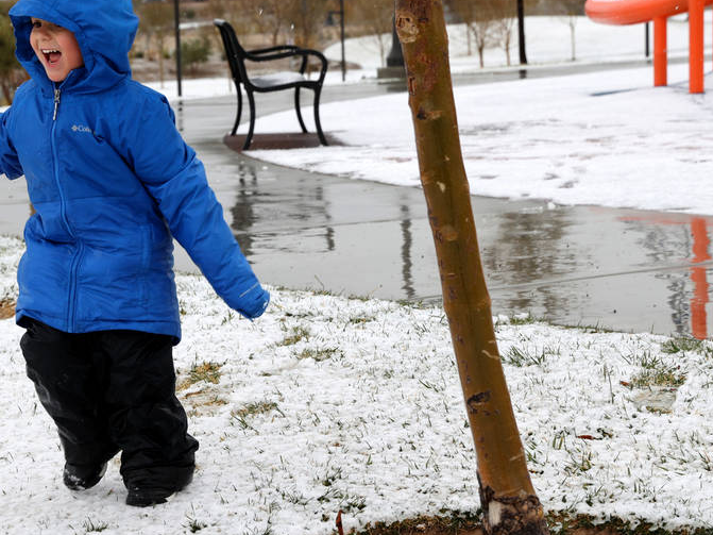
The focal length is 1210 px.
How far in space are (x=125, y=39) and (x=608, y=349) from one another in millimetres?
1814

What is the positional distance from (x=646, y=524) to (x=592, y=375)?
921 millimetres

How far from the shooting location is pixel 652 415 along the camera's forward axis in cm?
323

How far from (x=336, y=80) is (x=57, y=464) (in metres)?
22.8

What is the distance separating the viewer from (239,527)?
2697mm

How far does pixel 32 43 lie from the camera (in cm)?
287

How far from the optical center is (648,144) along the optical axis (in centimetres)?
924

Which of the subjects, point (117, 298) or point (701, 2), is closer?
point (117, 298)

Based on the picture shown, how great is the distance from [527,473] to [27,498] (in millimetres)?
1341

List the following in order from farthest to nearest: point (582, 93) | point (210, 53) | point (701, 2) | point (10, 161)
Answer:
point (210, 53), point (582, 93), point (701, 2), point (10, 161)

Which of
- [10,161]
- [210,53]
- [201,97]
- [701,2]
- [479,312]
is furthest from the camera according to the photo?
[210,53]

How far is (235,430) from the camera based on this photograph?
3.34m

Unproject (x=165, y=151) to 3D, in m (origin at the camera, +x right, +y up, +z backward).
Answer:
(-0.45, 0.27, -2.85)

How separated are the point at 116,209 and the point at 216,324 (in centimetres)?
165

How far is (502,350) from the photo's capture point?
12.5 feet

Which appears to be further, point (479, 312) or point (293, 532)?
point (293, 532)

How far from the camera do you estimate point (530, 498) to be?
227 centimetres

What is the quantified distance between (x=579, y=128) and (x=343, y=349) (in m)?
7.39

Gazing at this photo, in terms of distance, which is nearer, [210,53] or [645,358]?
[645,358]

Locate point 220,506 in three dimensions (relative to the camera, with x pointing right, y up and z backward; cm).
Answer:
(-32, -56, -282)

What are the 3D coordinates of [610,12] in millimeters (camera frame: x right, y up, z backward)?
(2699, 2718, -13146)

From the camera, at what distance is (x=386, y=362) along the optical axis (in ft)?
12.7

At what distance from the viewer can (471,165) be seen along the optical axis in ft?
28.7
